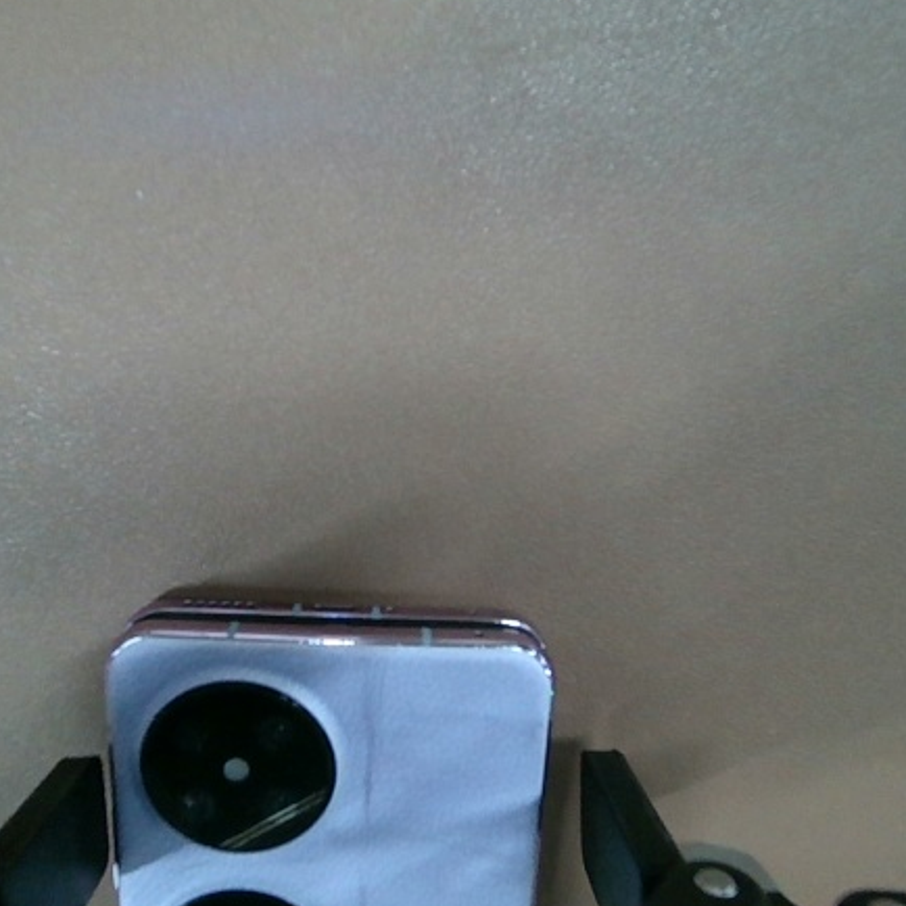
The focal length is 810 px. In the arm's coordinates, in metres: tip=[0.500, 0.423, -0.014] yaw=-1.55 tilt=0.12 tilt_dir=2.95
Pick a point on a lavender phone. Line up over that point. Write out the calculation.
Lavender phone: pixel (353, 771)
Where the gripper would land: (344, 767)
Offset right in the picture ≈ 0.004 m
Offset up in the picture ≈ 0.020 m
Picture right, in the arm's axes = (cos(yaw), sin(yaw)) = (cos(-1.55), sin(-1.55)) = (0.021, -1.000)
Picture up, in the arm's axes = (-sin(yaw), cos(yaw)) = (1.000, 0.021)
Move = offset right * picture right + offset up * picture up = 0.004 * (0.021, -1.000) + 0.020 * (1.000, 0.021) = (0.020, -0.004) m
Target = tip + move = (0.500, 0.423) + (0.020, -0.004) = (0.520, 0.419) m
Length of the move = sqrt(0.020^2 + (-0.004)^2) = 0.02040 m
Lined up to begin with (within 0.02 m)? 0.02040 >= 0.02, so no
